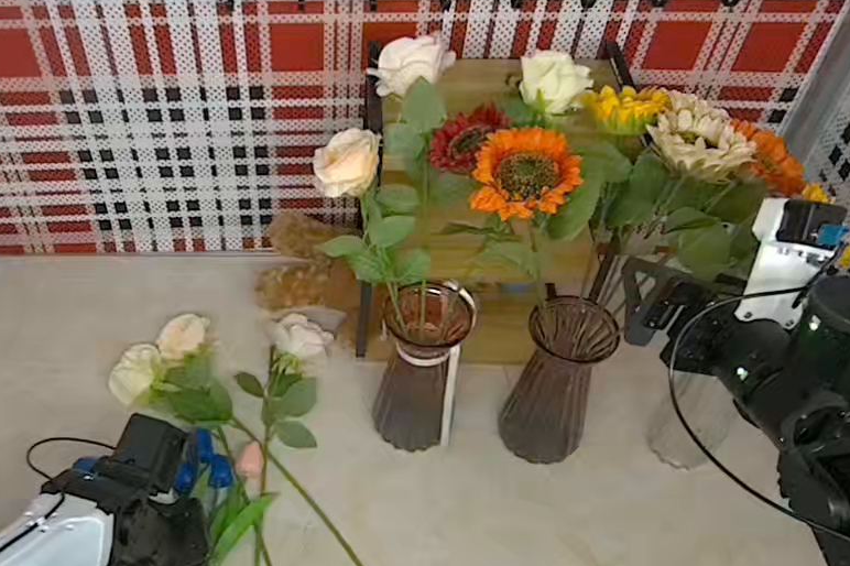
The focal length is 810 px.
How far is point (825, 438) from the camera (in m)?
0.50
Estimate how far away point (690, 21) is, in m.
0.99
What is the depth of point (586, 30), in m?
1.00
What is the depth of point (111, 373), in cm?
106.9
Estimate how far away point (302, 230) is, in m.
1.11
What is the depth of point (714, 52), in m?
1.02
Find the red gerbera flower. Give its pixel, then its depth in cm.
(454, 140), 79.2 cm
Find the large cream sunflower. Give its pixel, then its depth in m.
(694, 131), 0.754 m
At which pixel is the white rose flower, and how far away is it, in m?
(554, 82), 0.801 m
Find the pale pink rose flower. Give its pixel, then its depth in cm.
(413, 66), 79.6 cm
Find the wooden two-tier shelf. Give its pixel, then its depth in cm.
(488, 191), 70.5 cm
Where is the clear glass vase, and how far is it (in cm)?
(697, 409), 91.4 cm
